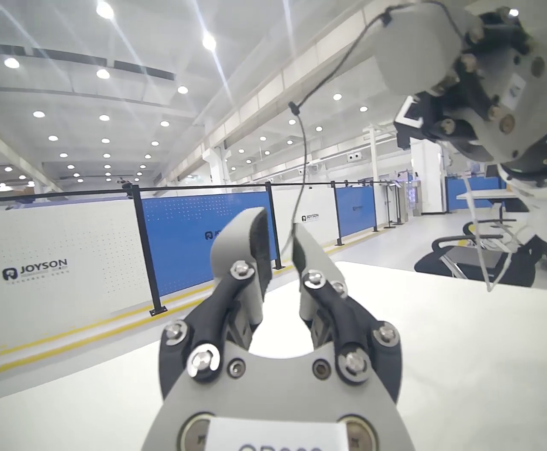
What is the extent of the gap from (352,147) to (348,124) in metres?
0.62

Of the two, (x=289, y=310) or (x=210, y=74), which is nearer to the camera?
(x=289, y=310)

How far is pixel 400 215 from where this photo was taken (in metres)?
4.34

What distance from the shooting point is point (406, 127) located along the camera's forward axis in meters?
0.22

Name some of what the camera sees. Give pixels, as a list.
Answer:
- thin black zip tie (294, 108)

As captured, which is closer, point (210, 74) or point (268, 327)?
point (268, 327)

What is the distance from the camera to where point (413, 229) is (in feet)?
12.01

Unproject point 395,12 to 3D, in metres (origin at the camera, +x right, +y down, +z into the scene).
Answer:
(0.064, -0.116, 0.100)

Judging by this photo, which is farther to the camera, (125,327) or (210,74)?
(210,74)

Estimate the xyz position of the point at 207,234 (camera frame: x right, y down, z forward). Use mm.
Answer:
(-734, 89, 2145)

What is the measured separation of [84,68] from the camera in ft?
10.70

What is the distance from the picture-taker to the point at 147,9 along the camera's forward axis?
2765 millimetres

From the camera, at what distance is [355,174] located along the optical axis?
5.40 metres

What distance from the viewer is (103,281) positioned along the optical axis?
1.62 metres

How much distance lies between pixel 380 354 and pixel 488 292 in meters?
0.57

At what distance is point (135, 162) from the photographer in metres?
6.03

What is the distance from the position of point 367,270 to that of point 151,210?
6.071 ft

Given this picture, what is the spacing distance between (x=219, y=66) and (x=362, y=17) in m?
3.14
